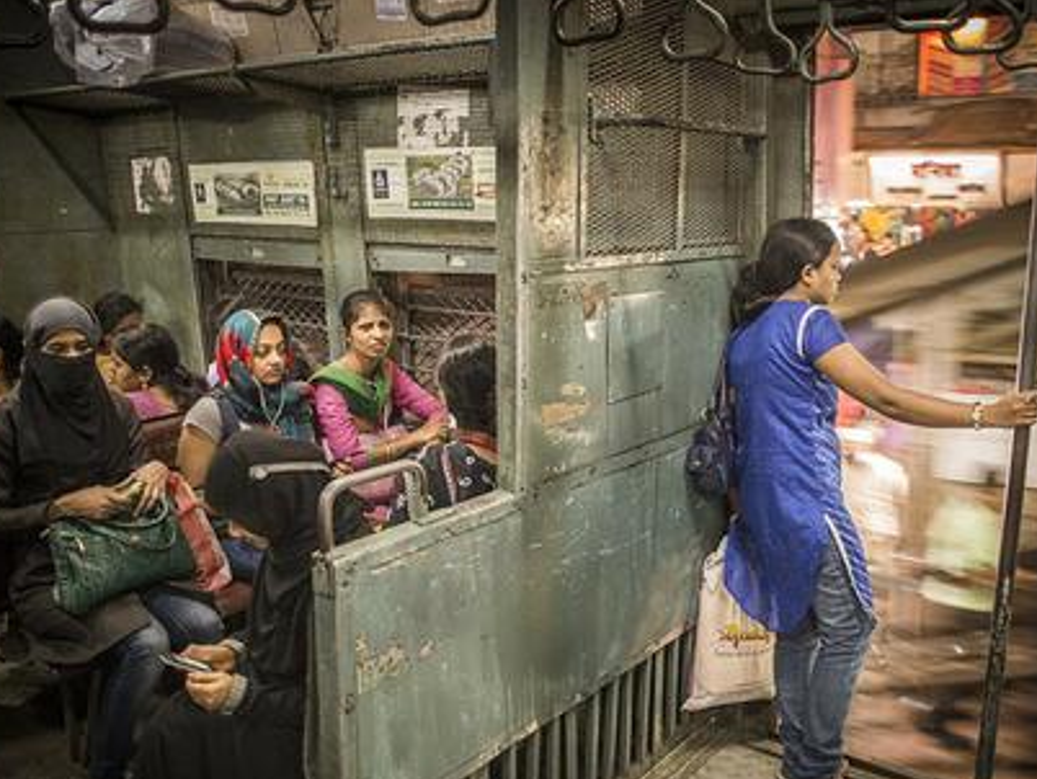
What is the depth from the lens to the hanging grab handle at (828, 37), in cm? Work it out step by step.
Opposite edges: (826, 2), (826, 85)
Real size parallel to the image plane ≈ 22.5 cm
Size in pixels = 85 − 2 = 83 px
Focal length ≈ 960 px
Depth = focal length × real size ÷ size in pixels = 960 × 22.5 ÷ 83 = 260.2 cm
